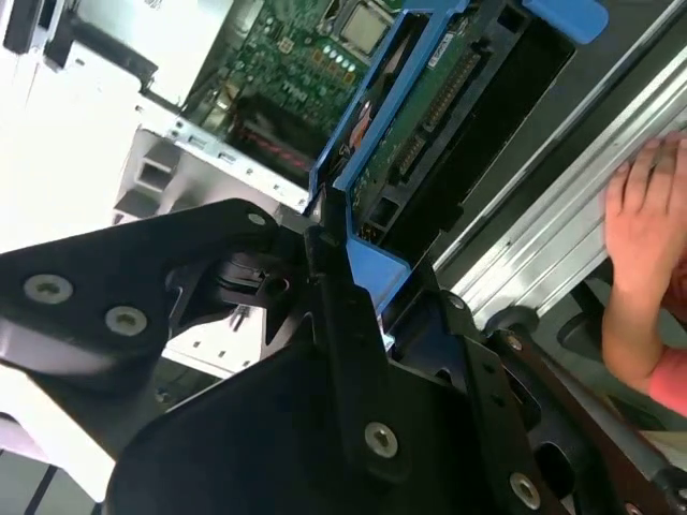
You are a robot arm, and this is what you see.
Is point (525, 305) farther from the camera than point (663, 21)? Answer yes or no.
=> Yes
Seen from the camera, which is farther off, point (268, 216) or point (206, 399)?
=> point (268, 216)
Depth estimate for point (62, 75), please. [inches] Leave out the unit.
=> 10.4
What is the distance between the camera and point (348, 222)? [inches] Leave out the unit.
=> 5.3
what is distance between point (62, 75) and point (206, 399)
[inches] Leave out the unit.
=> 11.2
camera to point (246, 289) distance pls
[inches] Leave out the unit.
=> 4.3
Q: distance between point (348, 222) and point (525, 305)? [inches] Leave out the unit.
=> 22.4
